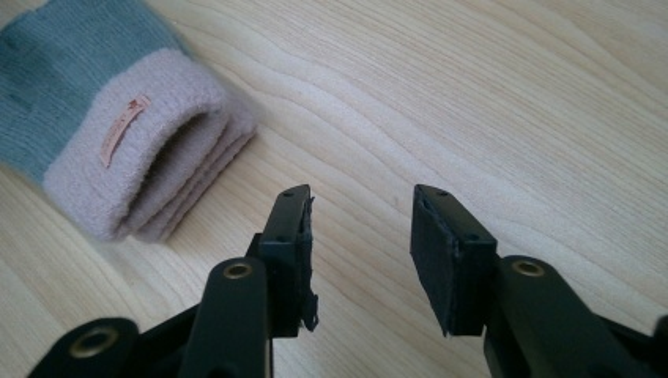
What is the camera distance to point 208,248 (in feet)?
0.524

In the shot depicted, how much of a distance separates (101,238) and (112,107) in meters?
0.054

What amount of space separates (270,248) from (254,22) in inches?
6.60

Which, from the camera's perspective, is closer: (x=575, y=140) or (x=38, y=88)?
(x=575, y=140)

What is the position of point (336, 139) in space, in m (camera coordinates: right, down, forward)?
(0.001, -0.025, 0.171)

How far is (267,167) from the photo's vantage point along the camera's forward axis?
0.556ft

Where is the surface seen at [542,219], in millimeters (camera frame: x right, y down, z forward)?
(93, 14, 152)

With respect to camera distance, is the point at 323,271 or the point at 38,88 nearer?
the point at 323,271

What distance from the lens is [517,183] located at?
6.19 inches

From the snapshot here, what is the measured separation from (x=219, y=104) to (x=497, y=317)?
12.6cm

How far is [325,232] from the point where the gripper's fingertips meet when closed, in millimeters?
49

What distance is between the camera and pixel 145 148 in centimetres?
13.0

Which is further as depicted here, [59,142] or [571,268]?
[59,142]

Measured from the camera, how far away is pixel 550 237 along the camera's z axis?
0.491 ft

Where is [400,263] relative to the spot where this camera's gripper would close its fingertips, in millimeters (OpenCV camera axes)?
(21, 27, 39)

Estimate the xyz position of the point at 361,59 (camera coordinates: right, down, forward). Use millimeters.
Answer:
(15, -70, 183)

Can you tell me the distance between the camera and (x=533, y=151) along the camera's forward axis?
0.161 meters

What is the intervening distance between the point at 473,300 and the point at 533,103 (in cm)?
13.5

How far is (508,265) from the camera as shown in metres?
0.069

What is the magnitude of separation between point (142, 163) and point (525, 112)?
0.173 metres

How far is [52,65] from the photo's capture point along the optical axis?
0.186 meters

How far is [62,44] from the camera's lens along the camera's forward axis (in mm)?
189

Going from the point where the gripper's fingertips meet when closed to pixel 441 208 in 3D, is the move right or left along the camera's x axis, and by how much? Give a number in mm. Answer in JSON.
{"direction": "right", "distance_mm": 18}

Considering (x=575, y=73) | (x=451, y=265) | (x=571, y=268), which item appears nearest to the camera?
(x=451, y=265)

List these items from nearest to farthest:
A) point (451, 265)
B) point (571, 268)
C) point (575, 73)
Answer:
point (451, 265)
point (571, 268)
point (575, 73)

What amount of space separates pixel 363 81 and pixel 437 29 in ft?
0.167

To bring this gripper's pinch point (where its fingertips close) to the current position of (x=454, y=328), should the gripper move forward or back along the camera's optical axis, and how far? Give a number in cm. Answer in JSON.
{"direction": "back", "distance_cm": 3.9}
